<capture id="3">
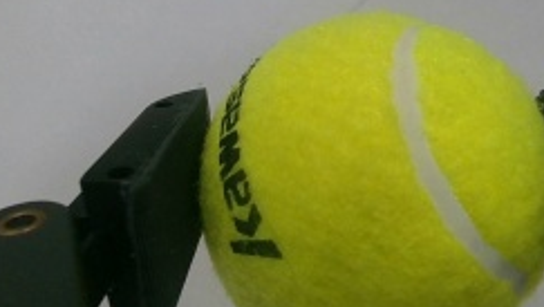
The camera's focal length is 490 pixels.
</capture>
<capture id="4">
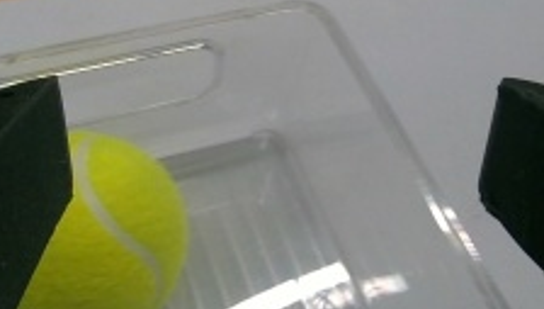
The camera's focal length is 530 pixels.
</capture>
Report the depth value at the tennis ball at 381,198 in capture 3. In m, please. about 0.070 m
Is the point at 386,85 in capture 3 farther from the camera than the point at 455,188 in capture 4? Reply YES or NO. NO
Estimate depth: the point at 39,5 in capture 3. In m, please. about 0.229 m
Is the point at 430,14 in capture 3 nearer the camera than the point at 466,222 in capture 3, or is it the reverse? the point at 466,222 in capture 3
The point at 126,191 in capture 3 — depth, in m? about 0.078 m
